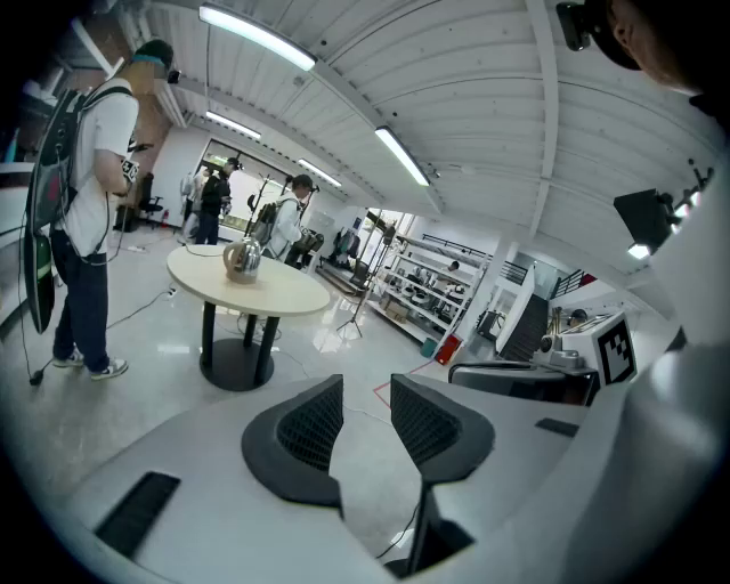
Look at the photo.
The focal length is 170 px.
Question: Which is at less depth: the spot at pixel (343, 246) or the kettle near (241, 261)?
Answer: the kettle near (241, 261)

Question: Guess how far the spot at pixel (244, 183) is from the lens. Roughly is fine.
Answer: approximately 13 feet

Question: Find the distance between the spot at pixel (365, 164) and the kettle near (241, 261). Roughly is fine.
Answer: approximately 12 feet

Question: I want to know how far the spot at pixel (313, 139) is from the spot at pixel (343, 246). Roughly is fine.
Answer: approximately 12 feet

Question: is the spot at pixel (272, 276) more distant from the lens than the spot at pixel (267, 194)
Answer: no

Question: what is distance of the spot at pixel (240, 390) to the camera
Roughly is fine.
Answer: approximately 3 feet

